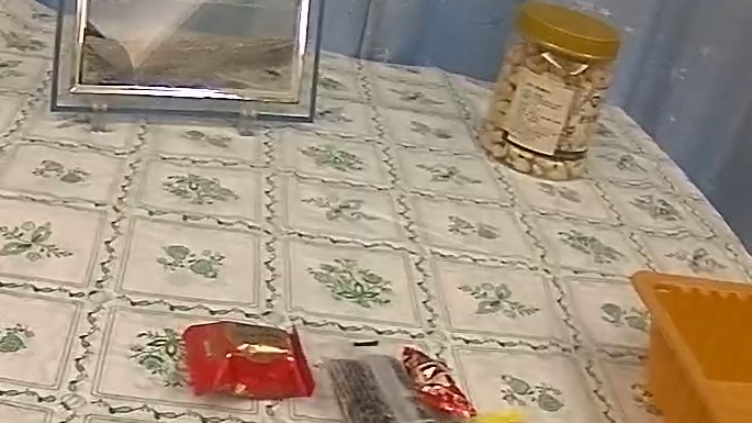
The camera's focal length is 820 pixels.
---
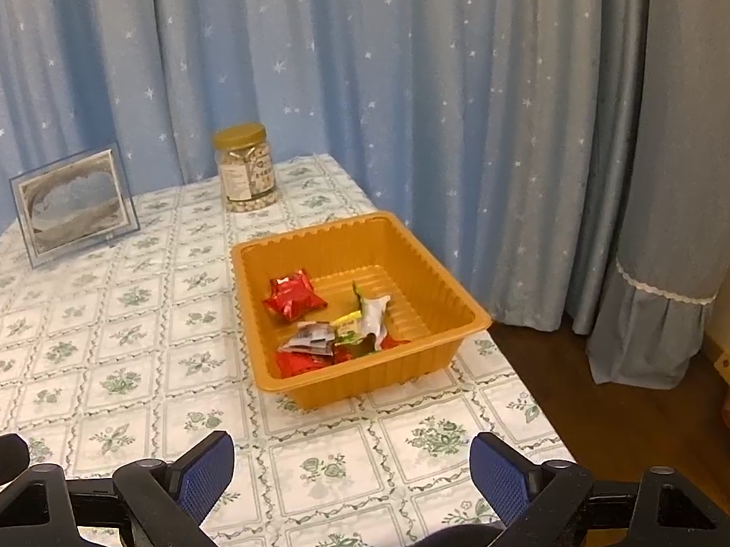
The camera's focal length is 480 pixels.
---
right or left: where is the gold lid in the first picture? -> right
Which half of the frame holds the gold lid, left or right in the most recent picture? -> left
